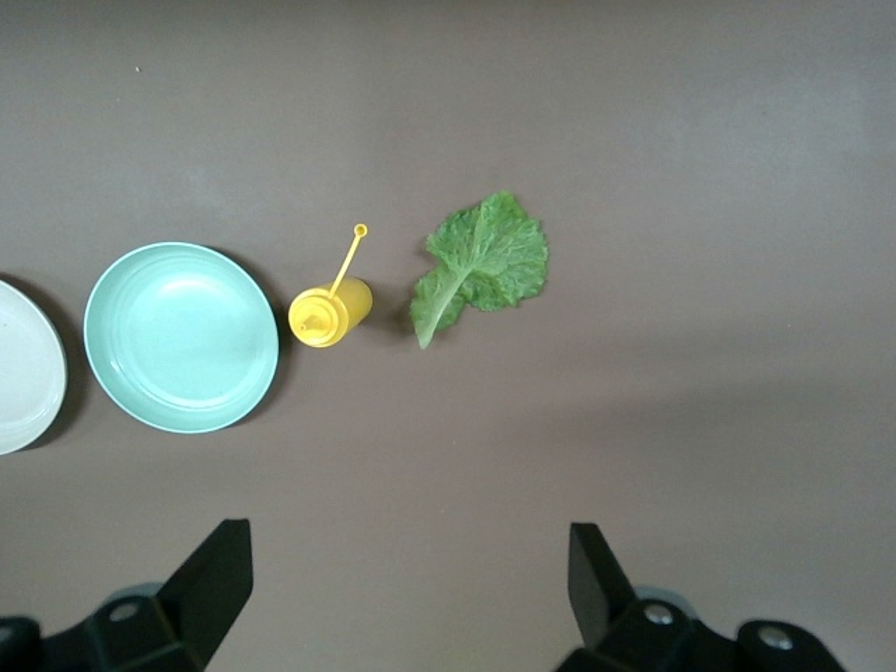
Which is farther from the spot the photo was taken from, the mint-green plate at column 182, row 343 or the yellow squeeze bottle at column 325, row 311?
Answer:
The mint-green plate sits farther back.
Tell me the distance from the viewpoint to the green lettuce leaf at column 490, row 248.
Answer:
Estimated at 54.1 centimeters.
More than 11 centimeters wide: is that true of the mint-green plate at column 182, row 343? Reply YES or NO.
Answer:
YES
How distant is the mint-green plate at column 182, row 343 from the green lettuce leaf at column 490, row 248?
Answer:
Looks like 33.7 centimeters.
